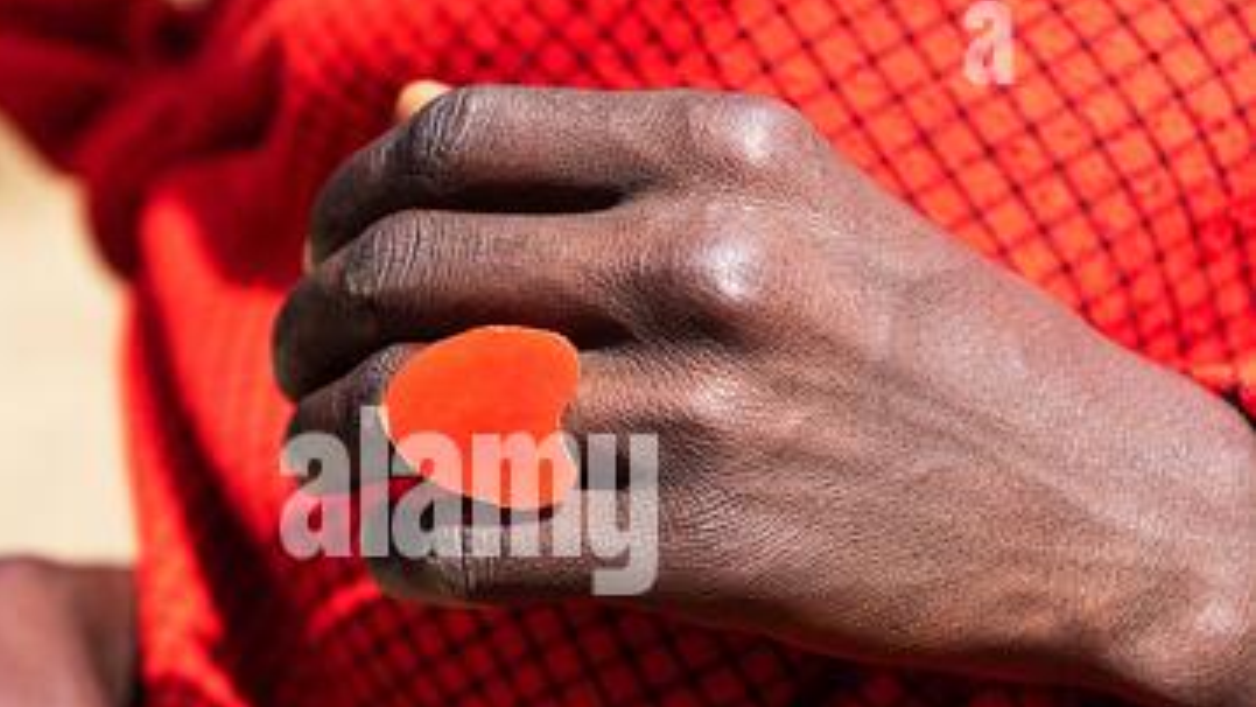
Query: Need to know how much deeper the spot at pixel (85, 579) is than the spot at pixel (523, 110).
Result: ~20.7 cm.
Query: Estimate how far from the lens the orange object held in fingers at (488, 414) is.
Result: ~60.1 cm.
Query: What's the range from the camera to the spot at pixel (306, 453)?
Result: ~65.1 cm.
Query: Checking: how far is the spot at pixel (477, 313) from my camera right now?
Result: ~61.5 cm.
